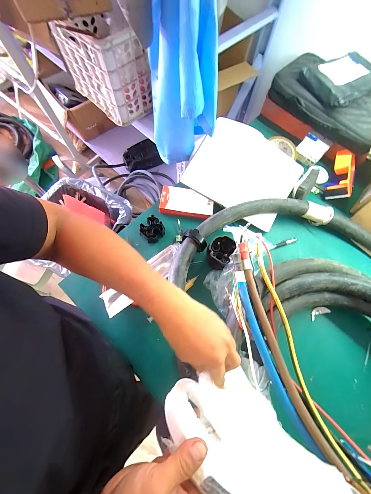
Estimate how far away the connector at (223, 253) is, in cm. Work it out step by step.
Edges: (221, 236), (221, 270)
Actual size ≈ 8.1 cm
Size in the image = 270 - 236 = 34 px
Focal length ≈ 210 px
Distance from the camera = focal length × actual size / size in the image = 210 × 8.1 / 34 = 50.0 cm
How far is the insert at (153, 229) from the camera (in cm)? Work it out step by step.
Edges: (140, 223), (158, 241)
Actual size ≈ 6.3 cm
Size in the image = √((158 - 140)² + (241 - 223)²) = 25 px
Distance from the camera = focal length × actual size / size in the image = 210 × 6.3 / 25 = 52.9 cm
